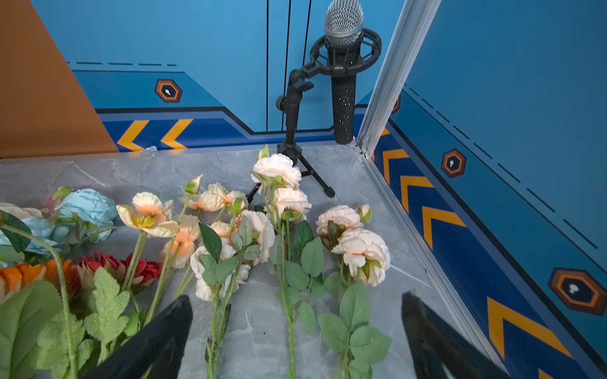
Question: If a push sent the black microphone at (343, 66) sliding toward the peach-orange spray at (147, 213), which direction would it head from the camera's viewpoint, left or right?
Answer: left

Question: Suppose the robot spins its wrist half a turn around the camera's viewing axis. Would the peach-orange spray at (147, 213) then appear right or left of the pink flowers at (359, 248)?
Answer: right

